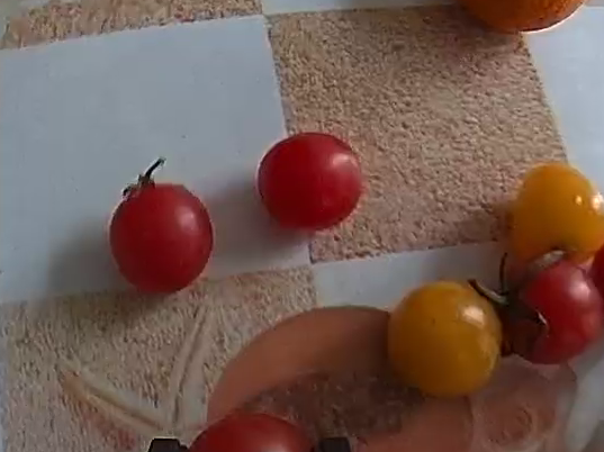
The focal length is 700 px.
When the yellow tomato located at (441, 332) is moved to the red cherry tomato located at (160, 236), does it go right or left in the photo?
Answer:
left
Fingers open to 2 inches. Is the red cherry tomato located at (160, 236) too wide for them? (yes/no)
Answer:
no
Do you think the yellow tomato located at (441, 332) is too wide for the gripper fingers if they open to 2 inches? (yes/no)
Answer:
no
